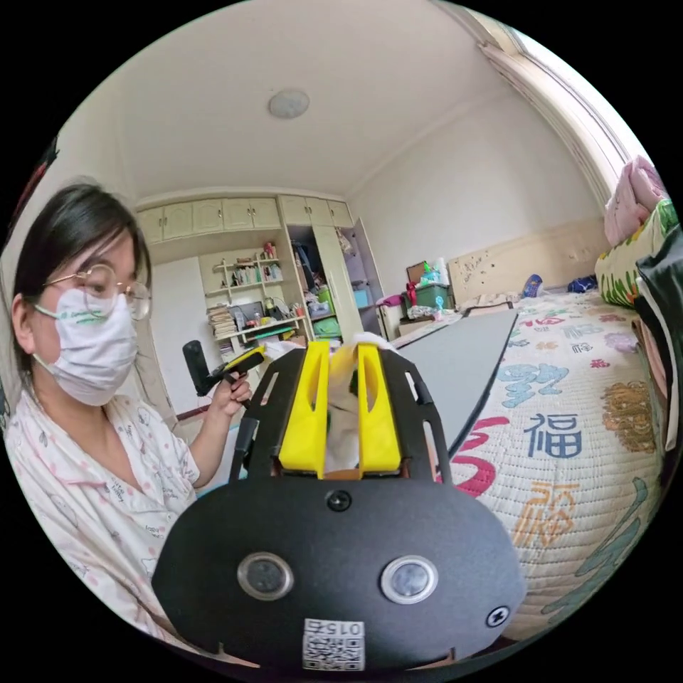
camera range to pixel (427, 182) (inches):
100.2
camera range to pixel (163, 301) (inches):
106.9
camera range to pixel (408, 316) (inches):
118.0
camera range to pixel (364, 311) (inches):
170.4
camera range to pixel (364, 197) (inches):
142.8
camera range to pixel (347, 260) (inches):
164.3
